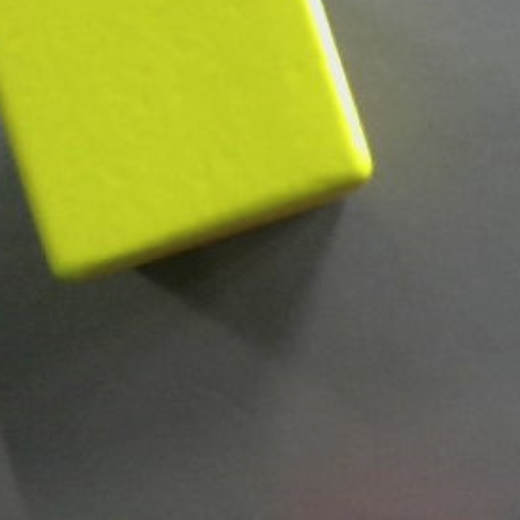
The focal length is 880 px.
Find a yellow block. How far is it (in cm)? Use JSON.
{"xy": [161, 55], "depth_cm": 12.7}
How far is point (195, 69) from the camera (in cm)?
12.7
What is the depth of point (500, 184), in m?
0.177
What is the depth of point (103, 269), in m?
0.131
